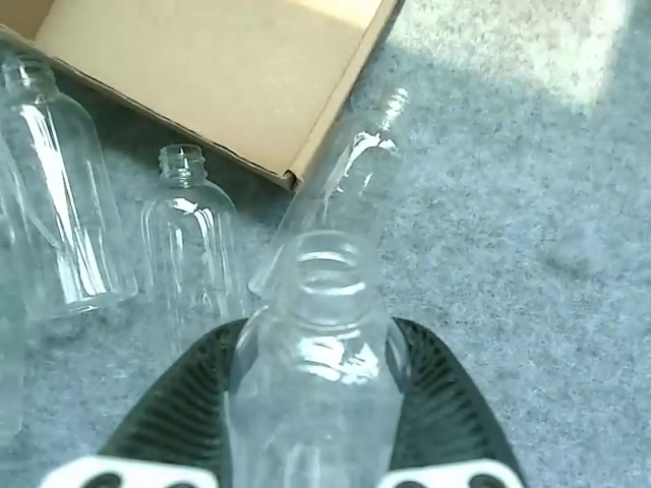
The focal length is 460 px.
Say which is more distant from the camera: the spot at pixel [416, 69] or the spot at pixel [34, 301].
Answer:
the spot at pixel [416, 69]
Estimate the distance between the camera and the short bottle near [187, 229]. [inches]
Answer:
roughly 8.7 inches
Along the viewing direction, how far away is the spot at pixel [137, 387]? [inches]
Answer:
roughly 8.4 inches
I'd like the distance from the camera to the spot at pixel [83, 221]. [inches]
Answer:
roughly 8.5 inches
Distance, the short bottle near [187, 229] to the spot at pixel [34, 301]? [inches]
Answer:
roughly 2.9 inches
Camera-to-spot at pixel [2, 230] range? [inches]
Answer:
roughly 8.4 inches
From where this photo was taken, how far away is the spot at pixel [444, 114]? [inches]
Answer:
roughly 9.2 inches
